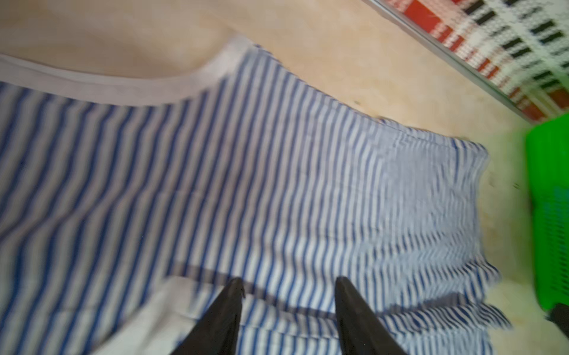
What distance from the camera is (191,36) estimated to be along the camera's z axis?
15.8cm

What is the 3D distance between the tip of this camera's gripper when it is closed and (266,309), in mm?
73

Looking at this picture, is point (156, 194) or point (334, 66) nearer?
point (156, 194)

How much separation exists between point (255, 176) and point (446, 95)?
307 mm

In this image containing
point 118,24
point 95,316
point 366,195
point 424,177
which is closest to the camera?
point 95,316

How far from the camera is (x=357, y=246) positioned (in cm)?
19.0

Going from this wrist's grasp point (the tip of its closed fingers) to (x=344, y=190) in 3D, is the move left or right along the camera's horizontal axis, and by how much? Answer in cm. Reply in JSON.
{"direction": "right", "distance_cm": 5.6}

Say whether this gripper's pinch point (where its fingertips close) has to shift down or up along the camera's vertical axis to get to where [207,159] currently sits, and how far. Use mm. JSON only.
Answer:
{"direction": "up", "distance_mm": 62}

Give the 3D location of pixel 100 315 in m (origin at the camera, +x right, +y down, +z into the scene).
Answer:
(-0.107, 0.075, 0.114)

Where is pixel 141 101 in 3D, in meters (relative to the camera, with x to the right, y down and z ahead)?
(-0.101, -0.048, 0.138)

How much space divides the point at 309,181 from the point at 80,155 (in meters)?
0.16

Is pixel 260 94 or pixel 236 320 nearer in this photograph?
pixel 236 320

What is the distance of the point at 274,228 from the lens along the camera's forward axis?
162 mm

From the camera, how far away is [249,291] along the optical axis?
0.484 ft

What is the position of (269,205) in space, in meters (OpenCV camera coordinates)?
(-0.014, 0.023, 0.163)

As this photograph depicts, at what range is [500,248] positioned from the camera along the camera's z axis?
11.28 inches

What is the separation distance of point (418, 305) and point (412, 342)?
0.108 feet

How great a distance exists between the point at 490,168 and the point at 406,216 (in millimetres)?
209

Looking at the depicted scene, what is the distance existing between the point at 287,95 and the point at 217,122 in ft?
0.23

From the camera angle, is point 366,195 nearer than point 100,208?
No

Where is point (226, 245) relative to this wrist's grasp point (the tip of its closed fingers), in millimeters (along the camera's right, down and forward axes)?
(-44, -3, 52)

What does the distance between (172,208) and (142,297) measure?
5.2 centimetres

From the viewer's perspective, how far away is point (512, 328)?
10.60 inches

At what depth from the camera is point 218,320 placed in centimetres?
6.7

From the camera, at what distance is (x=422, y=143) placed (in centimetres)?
25.2

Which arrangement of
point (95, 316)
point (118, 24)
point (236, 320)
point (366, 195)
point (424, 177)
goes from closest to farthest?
point (236, 320), point (95, 316), point (118, 24), point (366, 195), point (424, 177)

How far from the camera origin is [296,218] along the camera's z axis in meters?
0.17
